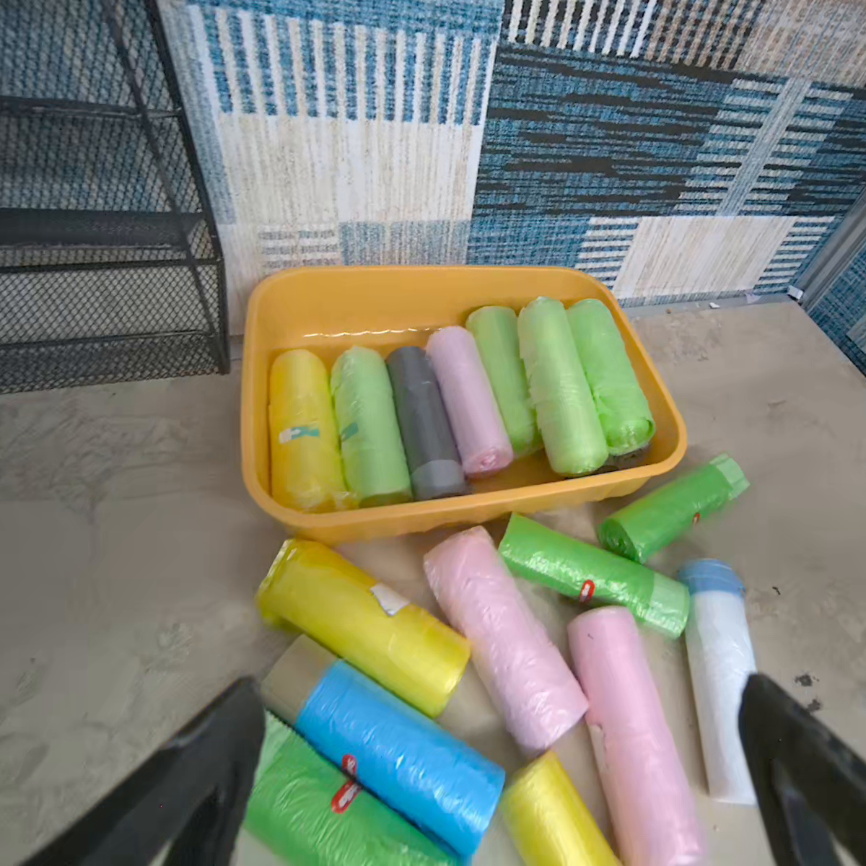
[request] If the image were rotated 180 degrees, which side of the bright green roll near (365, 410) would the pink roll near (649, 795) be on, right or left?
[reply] left
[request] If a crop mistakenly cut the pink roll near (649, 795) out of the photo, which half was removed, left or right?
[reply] right
